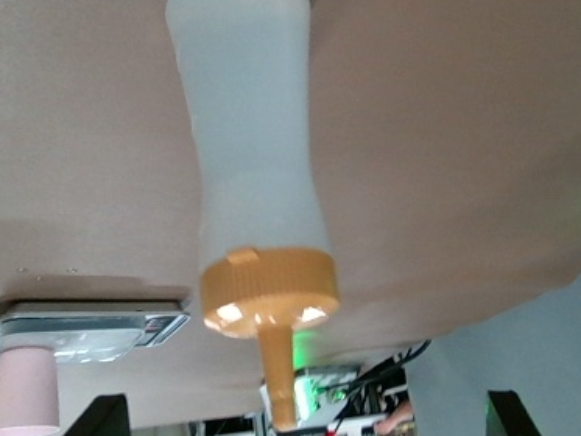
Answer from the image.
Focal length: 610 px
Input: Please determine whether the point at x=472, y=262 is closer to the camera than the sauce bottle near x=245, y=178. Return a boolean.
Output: false
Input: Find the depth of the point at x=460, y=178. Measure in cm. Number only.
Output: 52.8
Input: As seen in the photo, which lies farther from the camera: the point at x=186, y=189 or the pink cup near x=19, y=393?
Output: pink cup near x=19, y=393
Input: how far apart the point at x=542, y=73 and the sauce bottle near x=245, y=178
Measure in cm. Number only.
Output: 25.5
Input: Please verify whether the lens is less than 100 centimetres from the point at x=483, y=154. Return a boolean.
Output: true
